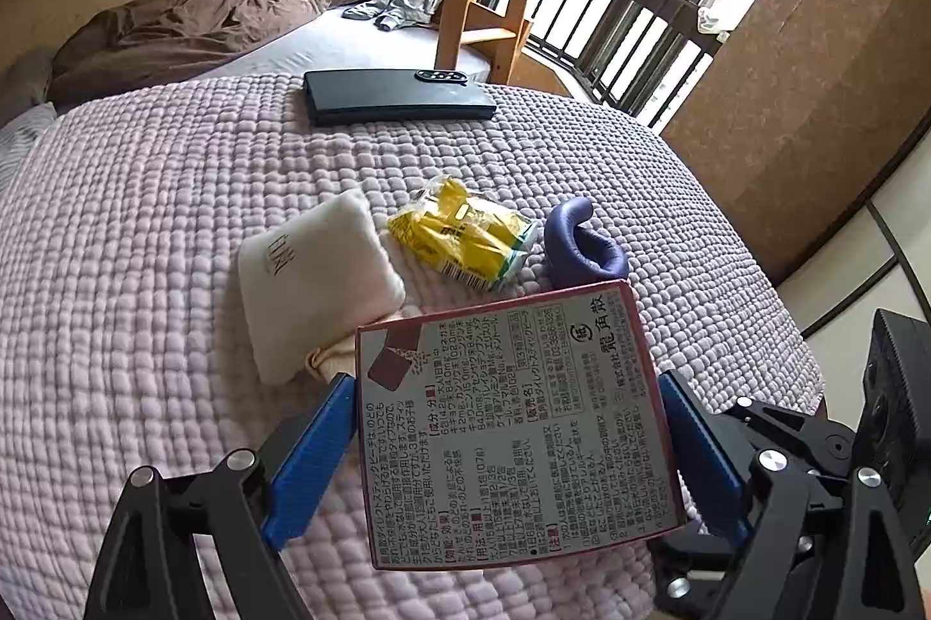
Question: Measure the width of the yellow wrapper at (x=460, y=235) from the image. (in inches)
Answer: 2.8 in

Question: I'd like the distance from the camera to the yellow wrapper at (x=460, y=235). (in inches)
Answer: 8.3 in

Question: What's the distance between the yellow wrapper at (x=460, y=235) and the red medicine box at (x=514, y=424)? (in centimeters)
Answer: 12.9 cm

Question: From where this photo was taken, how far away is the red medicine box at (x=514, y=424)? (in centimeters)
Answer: 10.0 cm

